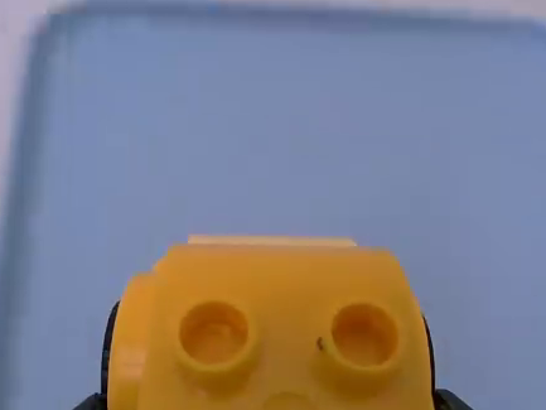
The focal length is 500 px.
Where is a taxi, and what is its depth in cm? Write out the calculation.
Pixel: (286, 376)
Opposite edges: (107, 387), (433, 387)
Apparent size = 433 − 107 = 326 px
Physical size ≈ 4.9 cm
Depth = focal length × physical size ÷ apparent size = 500 × 4.9 ÷ 326 = 7.5 cm
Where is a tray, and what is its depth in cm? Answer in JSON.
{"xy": [295, 135], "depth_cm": 21.6}
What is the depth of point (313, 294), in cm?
7.7
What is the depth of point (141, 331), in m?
0.078
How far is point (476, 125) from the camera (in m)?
0.232
